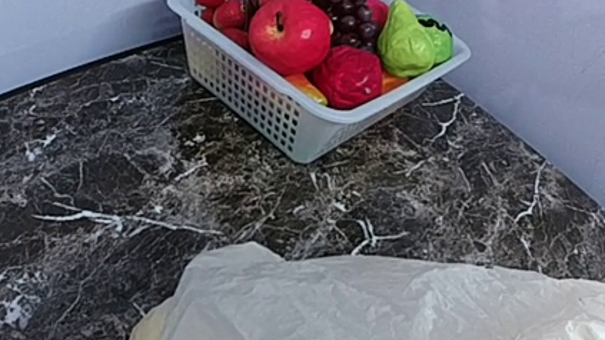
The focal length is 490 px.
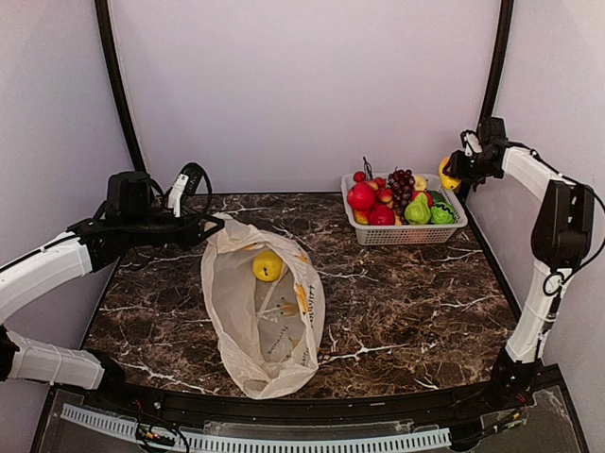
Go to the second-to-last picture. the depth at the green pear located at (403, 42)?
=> Estimated at 50.5 cm.
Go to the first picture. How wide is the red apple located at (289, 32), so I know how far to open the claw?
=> Just about 7.5 cm.
